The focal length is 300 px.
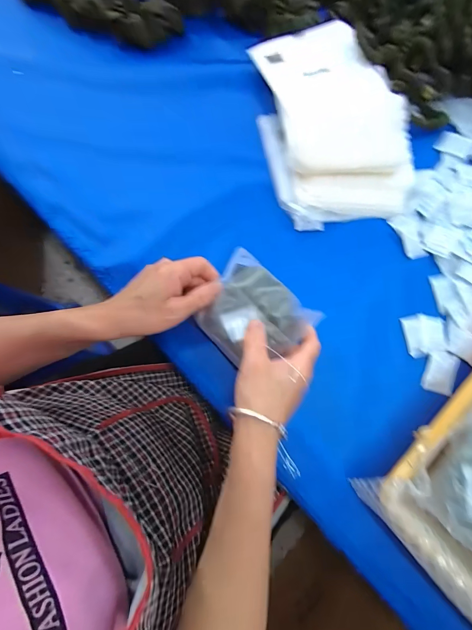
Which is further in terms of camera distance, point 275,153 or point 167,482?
point 275,153

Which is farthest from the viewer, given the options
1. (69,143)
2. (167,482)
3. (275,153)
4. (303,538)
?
(303,538)

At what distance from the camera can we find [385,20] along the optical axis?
43.8 cm

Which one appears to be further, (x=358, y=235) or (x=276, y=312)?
(x=358, y=235)

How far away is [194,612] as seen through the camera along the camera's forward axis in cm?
24.3

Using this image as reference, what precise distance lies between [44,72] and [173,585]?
26.11 inches

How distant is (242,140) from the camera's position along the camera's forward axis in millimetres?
427

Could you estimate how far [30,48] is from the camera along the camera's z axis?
0.486 meters

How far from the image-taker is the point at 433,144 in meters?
0.415

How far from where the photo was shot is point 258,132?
43.6 centimetres

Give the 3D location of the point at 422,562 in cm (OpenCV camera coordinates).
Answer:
(16.8, 22.2, 23.3)

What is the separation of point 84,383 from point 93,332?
0.559 ft

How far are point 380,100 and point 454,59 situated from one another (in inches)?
5.19

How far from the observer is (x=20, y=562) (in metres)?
0.216

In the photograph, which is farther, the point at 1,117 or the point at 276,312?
the point at 1,117

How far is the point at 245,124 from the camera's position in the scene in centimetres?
43.3

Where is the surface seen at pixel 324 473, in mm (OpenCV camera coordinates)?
(99, 171, 300)

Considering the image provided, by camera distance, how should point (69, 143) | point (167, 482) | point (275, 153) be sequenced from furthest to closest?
1. point (69, 143)
2. point (275, 153)
3. point (167, 482)

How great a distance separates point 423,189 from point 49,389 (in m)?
0.556

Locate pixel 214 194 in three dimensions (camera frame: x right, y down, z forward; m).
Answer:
(-0.020, -0.155, 0.416)

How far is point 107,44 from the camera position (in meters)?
0.496

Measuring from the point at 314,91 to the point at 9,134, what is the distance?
1.337ft

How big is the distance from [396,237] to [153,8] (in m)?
0.459
